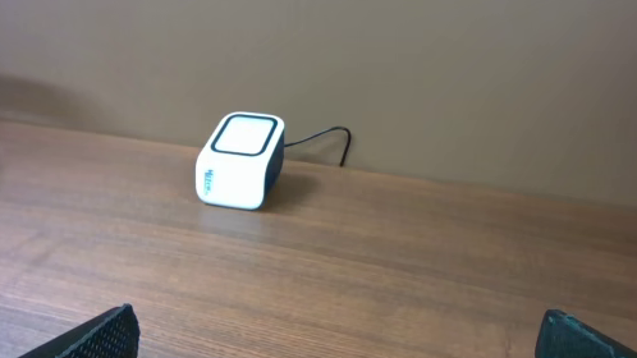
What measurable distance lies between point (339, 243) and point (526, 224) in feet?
0.79

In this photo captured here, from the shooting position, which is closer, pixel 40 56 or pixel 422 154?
pixel 422 154

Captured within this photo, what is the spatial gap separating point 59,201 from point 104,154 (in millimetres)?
154

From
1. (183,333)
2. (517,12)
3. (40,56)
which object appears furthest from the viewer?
(40,56)

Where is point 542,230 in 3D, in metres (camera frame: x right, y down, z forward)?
(0.273, 0.063, 0.491)

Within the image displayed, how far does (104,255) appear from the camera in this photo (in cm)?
42.7

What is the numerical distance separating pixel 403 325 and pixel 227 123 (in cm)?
34.8

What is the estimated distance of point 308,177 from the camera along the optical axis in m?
0.61

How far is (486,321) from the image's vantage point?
13.91 inches

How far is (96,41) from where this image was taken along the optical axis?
672mm

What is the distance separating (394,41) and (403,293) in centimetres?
33.4

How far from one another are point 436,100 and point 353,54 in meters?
0.13

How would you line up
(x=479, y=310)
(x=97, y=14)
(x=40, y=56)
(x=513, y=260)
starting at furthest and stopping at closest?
(x=40, y=56)
(x=97, y=14)
(x=513, y=260)
(x=479, y=310)

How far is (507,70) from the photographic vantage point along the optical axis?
525 mm

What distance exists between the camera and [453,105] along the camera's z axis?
1.848 feet

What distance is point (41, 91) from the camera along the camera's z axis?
0.74 metres

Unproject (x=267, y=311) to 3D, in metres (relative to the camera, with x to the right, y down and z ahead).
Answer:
(-0.043, 0.114, 0.360)

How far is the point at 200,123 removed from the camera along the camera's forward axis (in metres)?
0.69

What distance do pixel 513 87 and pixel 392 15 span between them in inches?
7.29

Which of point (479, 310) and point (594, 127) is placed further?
point (594, 127)

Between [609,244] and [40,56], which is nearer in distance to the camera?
[609,244]

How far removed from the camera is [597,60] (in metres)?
0.49

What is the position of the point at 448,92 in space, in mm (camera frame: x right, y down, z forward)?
(178, -118, 558)
